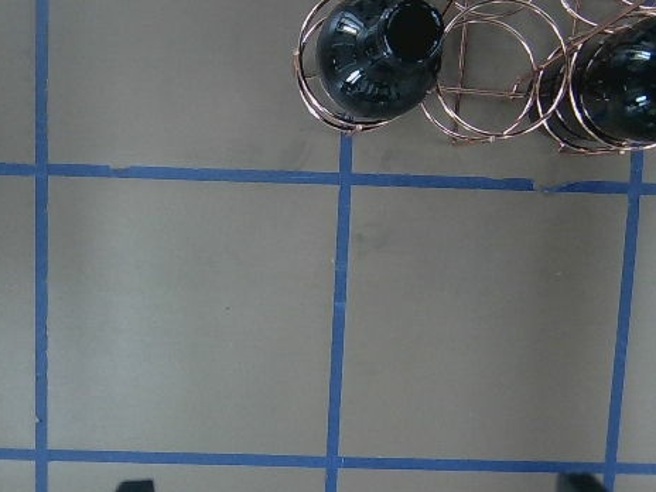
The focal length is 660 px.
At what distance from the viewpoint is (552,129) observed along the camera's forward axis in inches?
19.17

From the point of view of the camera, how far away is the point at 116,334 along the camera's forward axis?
1.748 ft

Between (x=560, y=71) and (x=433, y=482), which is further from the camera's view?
(x=433, y=482)

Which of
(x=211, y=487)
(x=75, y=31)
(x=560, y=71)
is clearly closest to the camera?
(x=560, y=71)

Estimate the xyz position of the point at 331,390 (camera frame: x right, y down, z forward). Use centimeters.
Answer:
(0.3, 12.1, 54.7)

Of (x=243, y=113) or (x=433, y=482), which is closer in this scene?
(x=243, y=113)

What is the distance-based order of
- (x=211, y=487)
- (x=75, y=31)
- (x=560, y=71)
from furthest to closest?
(x=211, y=487) → (x=75, y=31) → (x=560, y=71)

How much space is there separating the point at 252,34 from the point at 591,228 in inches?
12.38

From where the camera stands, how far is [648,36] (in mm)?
373

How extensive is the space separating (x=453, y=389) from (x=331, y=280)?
0.137 metres

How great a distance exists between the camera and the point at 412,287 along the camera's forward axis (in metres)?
0.542

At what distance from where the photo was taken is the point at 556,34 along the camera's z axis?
20.64 inches

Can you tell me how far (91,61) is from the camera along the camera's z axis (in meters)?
0.510

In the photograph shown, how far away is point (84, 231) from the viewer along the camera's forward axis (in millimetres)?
523

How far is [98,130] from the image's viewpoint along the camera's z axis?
1.693 ft

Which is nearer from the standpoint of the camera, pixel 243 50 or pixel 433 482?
pixel 243 50

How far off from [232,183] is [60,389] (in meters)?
0.223

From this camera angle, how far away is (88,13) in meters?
0.506

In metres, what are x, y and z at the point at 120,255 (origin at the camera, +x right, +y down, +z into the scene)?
(-0.168, 0.007, 0.527)

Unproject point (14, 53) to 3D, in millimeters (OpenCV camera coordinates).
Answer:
(-245, -151, 506)

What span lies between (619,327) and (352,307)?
0.223 meters

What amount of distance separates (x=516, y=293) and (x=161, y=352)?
296 millimetres

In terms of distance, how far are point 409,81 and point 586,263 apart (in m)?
0.275
